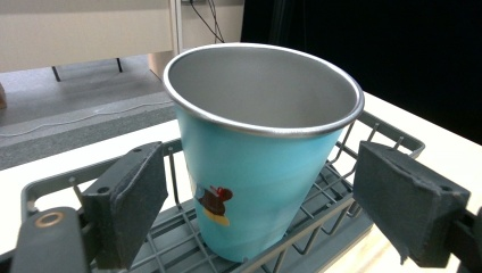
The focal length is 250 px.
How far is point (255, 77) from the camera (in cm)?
15.4
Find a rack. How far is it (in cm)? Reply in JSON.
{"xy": [391, 133], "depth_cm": 19.2}
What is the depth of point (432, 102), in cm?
83.5
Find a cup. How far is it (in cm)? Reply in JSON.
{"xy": [256, 171], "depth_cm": 9.5}
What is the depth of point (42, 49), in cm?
113.8
